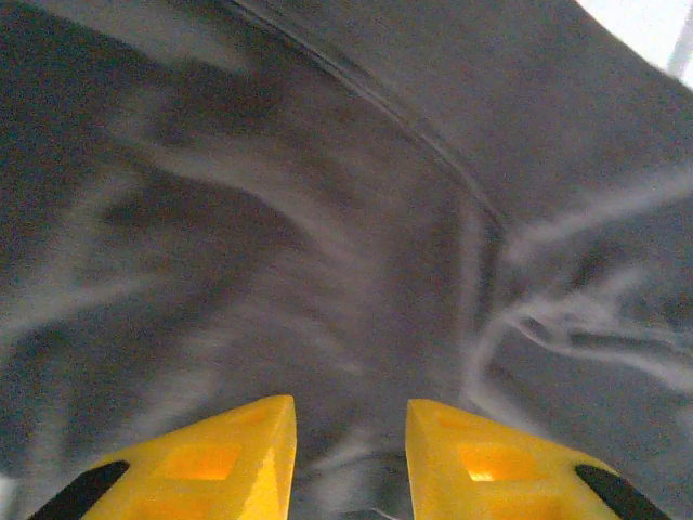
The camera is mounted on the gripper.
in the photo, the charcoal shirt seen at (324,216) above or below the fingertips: above
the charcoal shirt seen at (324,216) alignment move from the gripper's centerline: left by 1.0 cm; up by 1.6 cm
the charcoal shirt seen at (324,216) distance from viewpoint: 16.2 cm
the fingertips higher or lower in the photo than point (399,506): higher
